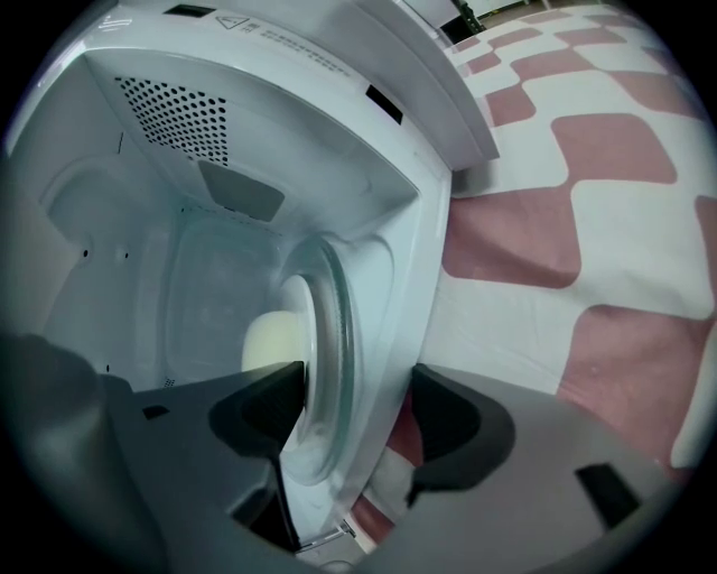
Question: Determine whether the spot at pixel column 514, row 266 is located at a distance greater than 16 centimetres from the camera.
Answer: No.

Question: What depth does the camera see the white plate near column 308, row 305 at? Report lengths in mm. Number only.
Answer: 112

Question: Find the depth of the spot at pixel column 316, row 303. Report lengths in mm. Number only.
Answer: 113

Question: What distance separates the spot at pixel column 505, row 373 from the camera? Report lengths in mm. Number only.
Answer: 66

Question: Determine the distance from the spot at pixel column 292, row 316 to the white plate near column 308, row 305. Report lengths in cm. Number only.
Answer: 3

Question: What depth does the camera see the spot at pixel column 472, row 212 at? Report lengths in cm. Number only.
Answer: 10

